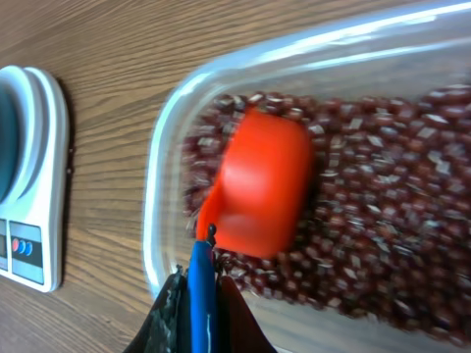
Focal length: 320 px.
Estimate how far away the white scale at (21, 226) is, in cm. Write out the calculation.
Physical span ≈ 21.3 cm
Edge pixels: (18, 281), (31, 68)
Span in pixels = √((31 - 18)² + (281 - 68)²) = 213 px
Distance from the camera = focal length × physical span / span in pixels = 320 × 21.3 / 213 = 32.0 cm
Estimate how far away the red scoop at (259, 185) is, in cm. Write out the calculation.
Physical span ≈ 3.7 cm
Edge pixels: (219, 173), (303, 199)
Span in pixels = √((303 - 219)² + (199 - 173)²) = 88 px
Distance from the camera = focal length × physical span / span in pixels = 320 × 3.7 / 88 = 13.5 cm
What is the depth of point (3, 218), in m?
0.332
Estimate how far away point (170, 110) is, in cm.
13.6
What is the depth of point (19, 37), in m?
0.401
